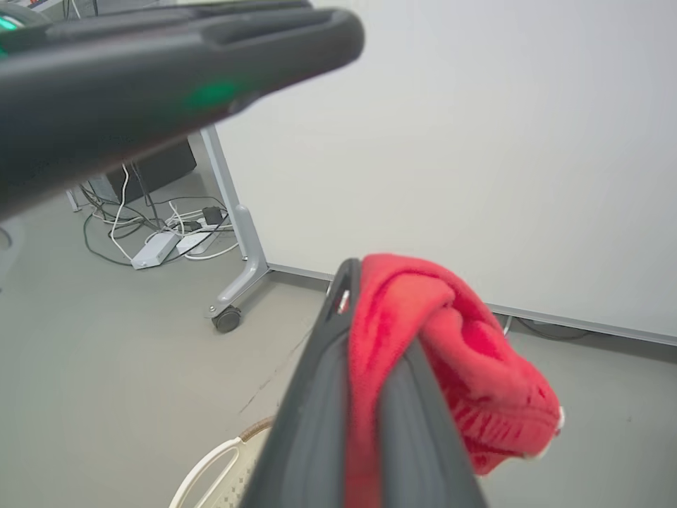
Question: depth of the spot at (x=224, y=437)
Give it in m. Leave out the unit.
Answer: 0.618

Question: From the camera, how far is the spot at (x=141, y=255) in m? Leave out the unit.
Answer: 1.234

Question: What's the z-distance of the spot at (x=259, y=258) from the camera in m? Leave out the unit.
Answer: 0.915

